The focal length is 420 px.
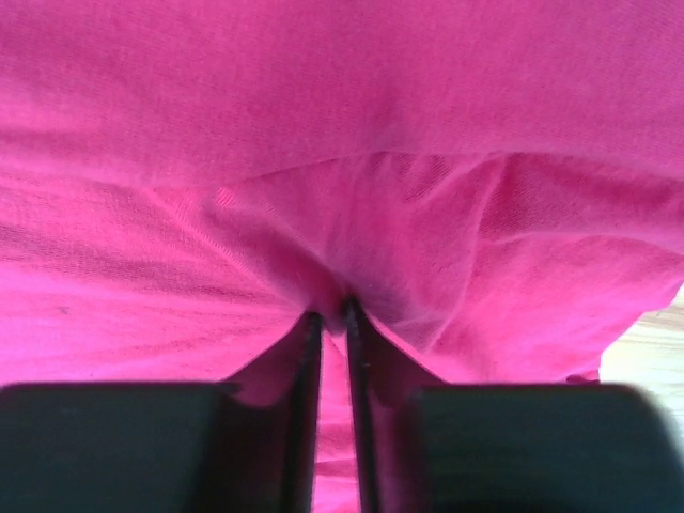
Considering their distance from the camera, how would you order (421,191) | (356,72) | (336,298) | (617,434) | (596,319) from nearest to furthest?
1. (617,434)
2. (356,72)
3. (421,191)
4. (336,298)
5. (596,319)

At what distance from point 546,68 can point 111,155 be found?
9.5 cm

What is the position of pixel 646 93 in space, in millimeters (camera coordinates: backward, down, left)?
(-96, -38, -73)

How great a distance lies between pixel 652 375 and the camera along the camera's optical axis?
0.232 meters

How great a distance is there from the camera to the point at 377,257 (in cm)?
12.1

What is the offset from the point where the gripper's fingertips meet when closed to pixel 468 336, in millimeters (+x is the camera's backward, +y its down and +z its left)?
(-11, 11, -52)

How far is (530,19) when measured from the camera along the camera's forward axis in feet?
0.278

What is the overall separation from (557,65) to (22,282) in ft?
0.504

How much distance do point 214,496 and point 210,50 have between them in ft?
0.250

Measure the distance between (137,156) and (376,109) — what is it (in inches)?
2.04

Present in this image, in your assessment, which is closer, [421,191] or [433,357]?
[421,191]

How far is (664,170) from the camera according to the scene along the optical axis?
0.358 ft

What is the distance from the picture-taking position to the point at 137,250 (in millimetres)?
119

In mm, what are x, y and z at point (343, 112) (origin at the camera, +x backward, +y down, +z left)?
(-89, -30, -1)

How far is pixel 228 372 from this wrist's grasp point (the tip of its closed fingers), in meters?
0.054

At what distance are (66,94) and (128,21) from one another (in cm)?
1.9

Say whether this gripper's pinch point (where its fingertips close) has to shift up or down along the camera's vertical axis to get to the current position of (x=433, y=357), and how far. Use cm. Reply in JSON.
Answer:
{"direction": "down", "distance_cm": 2.0}

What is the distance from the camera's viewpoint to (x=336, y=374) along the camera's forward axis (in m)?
0.175

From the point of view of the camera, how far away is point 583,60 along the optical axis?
0.090 metres

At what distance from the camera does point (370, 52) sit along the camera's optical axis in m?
0.084

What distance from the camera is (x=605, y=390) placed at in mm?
33

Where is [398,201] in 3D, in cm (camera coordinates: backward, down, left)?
(-11.1, -1.4, -1.6)

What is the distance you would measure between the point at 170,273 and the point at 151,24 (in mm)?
72

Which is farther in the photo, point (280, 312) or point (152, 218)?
point (280, 312)

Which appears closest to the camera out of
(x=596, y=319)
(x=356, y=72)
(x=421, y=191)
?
(x=356, y=72)

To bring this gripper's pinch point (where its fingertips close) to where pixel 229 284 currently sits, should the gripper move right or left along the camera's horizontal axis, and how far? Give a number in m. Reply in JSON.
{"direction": "left", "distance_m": 0.034}
